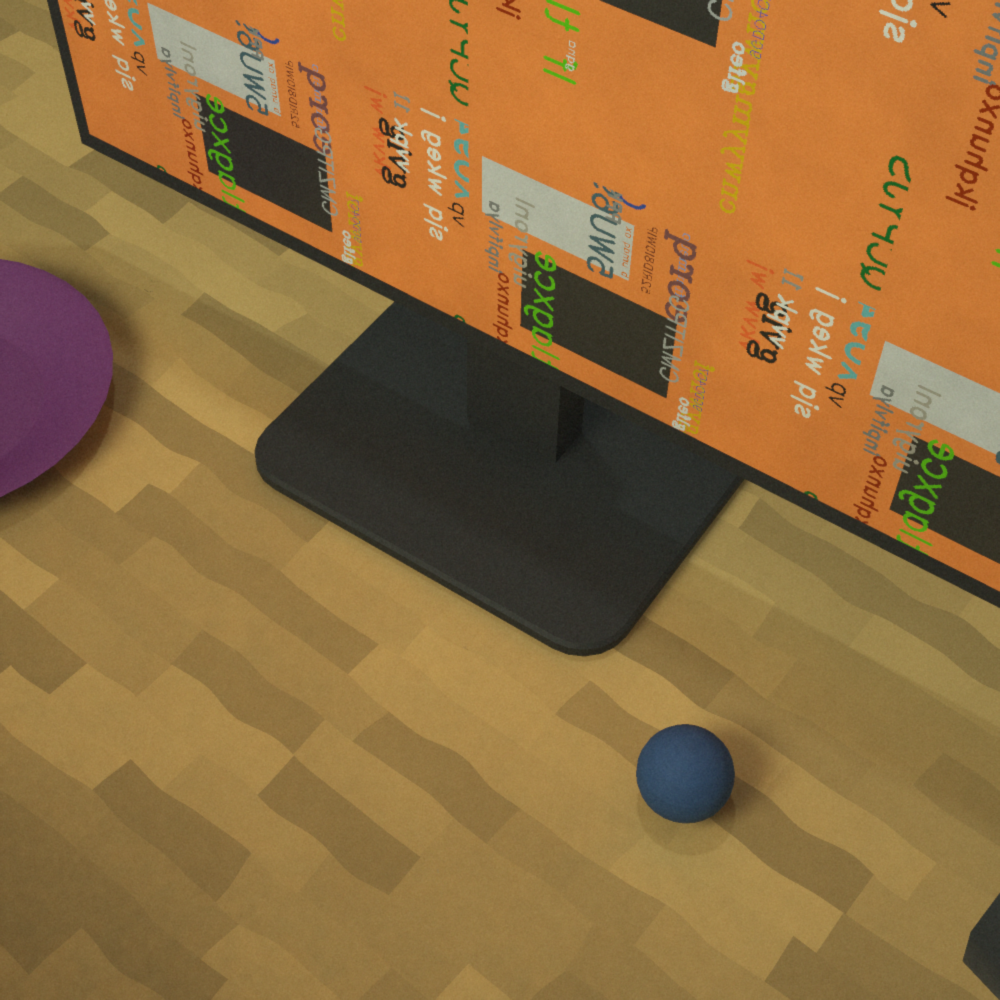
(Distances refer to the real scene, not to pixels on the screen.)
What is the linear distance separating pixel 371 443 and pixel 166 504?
0.108m

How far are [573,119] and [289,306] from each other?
0.308 meters

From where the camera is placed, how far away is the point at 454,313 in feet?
2.542

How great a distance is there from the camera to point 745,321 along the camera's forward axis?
0.662 m

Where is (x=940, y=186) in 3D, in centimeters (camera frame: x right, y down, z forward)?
(15.2, -10.8, 56.0)

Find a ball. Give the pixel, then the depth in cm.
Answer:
(685,773), 68.6 cm

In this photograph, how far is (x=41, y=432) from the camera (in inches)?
33.06

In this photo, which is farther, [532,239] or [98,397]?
[98,397]

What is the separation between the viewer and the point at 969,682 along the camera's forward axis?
2.502 ft

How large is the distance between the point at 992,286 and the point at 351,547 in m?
0.353

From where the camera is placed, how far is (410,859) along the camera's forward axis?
0.704 meters

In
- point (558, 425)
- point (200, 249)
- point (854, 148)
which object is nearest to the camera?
point (854, 148)

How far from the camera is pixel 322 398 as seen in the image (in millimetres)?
853

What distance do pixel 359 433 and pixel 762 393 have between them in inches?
9.43

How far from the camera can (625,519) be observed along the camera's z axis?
0.807m

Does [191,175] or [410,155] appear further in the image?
[191,175]

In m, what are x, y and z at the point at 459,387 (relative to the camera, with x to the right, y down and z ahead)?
(-0.021, -0.060, 0.859)

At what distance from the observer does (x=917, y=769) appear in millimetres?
734
